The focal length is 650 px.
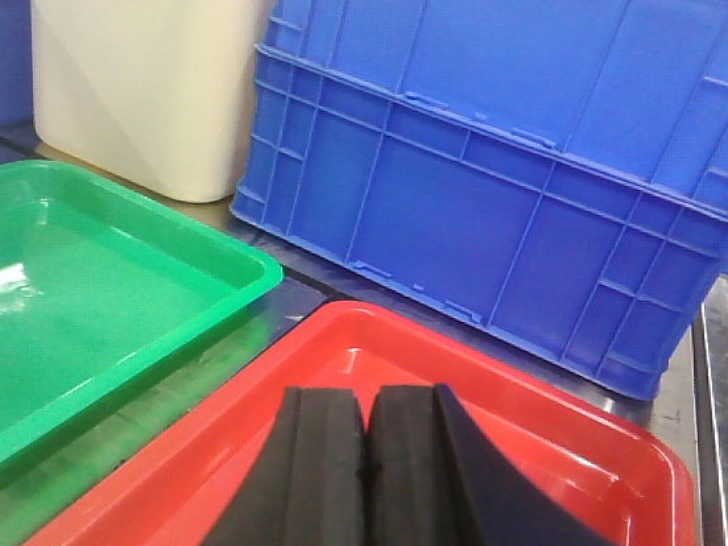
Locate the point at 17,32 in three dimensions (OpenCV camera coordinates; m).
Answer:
(-0.340, -0.237, 0.641)

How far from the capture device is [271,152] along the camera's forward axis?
0.576 metres

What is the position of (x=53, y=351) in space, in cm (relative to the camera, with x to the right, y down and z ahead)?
(-18.6, 4.7, 39.4)

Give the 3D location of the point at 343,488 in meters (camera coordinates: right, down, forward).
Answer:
(-0.003, 0.028, 0.084)

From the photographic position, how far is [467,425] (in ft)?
0.324

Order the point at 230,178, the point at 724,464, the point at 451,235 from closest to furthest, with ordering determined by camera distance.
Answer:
the point at 724,464, the point at 451,235, the point at 230,178

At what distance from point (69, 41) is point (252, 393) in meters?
0.410

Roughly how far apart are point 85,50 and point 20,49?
118 mm

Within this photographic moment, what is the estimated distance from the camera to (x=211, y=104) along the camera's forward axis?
57.4cm

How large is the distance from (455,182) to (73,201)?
321mm

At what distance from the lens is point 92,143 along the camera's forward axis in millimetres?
625

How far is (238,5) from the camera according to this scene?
1.755 ft

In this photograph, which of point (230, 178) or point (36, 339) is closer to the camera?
point (36, 339)

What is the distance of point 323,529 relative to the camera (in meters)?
0.076

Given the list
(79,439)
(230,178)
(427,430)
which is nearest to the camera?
(427,430)

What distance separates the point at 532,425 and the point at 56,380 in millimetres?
295

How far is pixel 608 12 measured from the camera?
43.5cm

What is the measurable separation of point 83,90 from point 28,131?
0.113 metres

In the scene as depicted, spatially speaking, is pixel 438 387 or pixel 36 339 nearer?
pixel 438 387

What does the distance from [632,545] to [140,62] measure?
520 mm

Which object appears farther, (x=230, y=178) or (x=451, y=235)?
(x=230, y=178)

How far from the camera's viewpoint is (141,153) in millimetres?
607

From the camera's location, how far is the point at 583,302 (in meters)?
0.500
